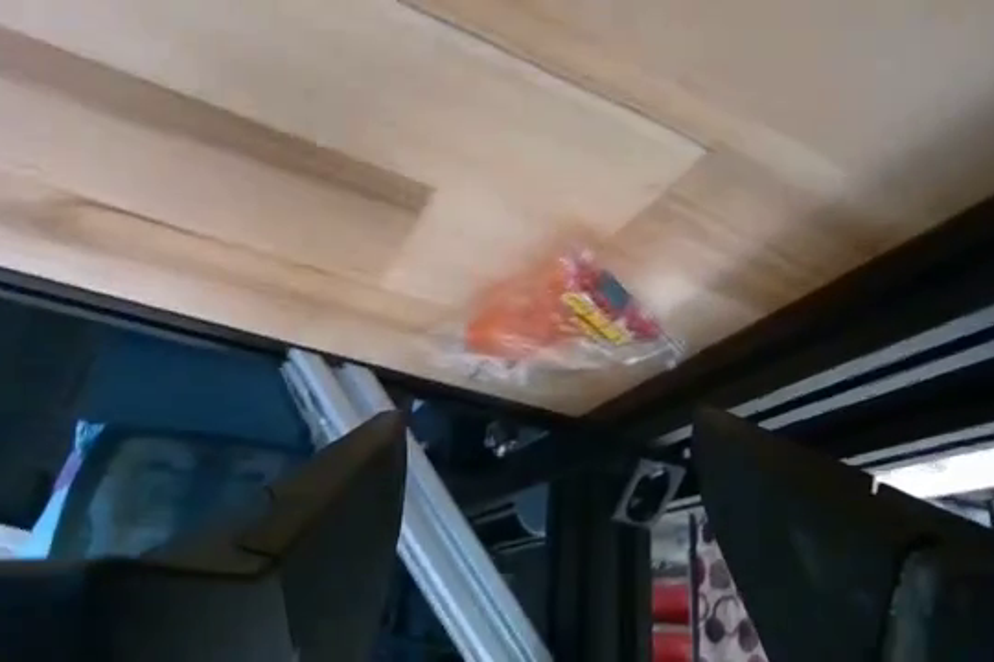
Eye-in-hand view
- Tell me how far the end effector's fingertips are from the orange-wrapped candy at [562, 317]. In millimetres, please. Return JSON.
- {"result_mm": 41}
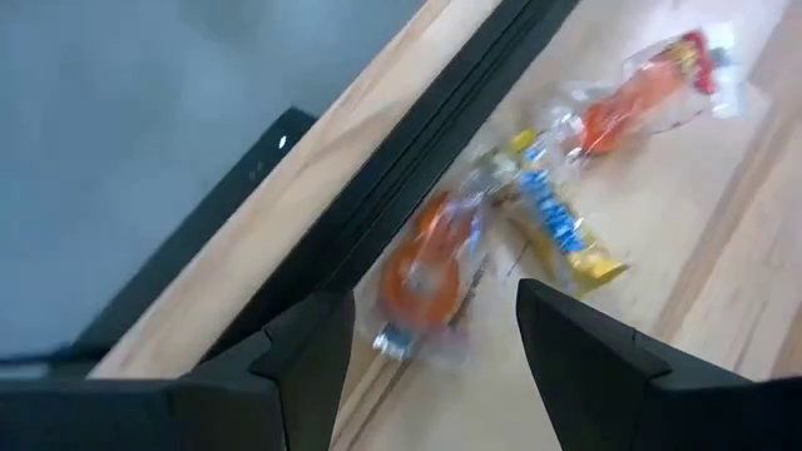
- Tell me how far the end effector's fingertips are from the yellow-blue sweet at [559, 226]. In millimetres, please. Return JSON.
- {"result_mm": 42}
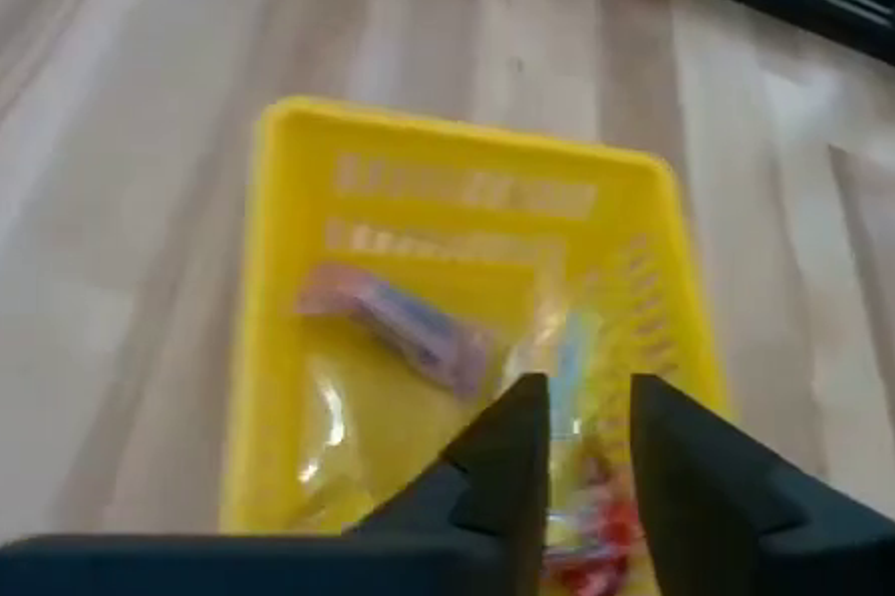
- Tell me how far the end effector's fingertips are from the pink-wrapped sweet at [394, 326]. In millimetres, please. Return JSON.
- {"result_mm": 92}
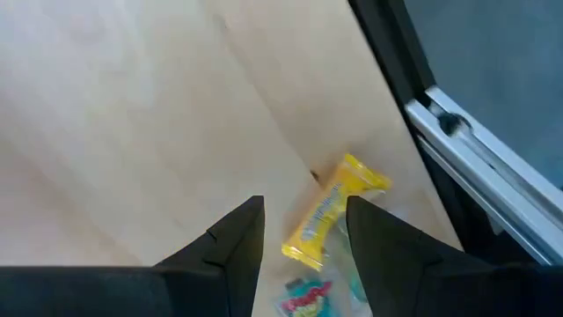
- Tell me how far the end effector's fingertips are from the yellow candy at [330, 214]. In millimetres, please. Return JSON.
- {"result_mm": 36}
